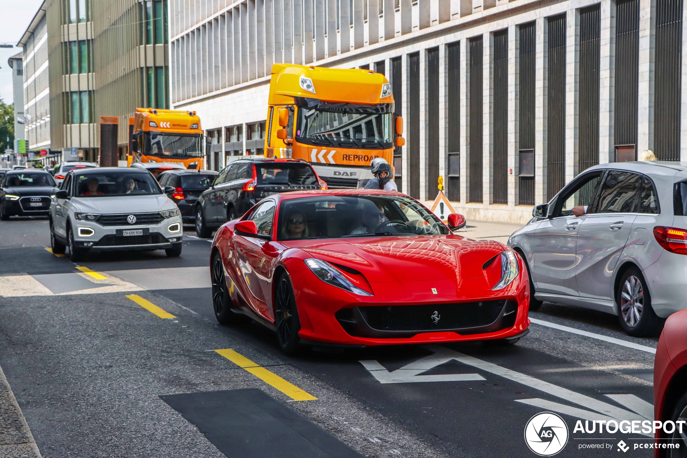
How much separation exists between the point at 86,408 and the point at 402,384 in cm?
209

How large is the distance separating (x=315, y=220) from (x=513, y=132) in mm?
19695

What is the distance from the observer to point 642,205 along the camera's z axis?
820 centimetres

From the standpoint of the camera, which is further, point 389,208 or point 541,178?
point 541,178

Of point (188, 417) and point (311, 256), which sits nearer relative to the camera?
point (188, 417)

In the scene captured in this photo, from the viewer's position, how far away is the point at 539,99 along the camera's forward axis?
25.5 meters

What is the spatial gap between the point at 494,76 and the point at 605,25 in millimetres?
5394

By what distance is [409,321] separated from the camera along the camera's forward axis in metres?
6.73

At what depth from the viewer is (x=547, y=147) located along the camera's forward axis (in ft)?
83.5

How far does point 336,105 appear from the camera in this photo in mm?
21984

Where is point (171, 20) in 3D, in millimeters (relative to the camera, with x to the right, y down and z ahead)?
(-12858, -15555, 67750)

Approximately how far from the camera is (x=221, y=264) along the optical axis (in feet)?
30.2

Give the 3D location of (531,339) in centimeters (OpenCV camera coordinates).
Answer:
(167, 99, 808)

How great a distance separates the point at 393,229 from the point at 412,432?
10.4ft

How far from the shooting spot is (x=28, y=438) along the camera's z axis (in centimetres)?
487

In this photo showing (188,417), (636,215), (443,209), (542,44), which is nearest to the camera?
(188,417)

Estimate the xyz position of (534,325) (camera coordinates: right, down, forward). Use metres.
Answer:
(1.89, 0.96, 9.02)

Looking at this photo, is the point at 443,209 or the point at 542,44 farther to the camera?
the point at 542,44

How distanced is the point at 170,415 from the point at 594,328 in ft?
16.0

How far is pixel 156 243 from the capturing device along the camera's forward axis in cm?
1595

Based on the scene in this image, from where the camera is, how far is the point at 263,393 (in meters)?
6.02

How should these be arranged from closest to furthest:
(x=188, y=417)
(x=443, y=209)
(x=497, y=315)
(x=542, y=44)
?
(x=188, y=417)
(x=497, y=315)
(x=443, y=209)
(x=542, y=44)

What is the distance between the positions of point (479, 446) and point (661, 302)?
367 cm
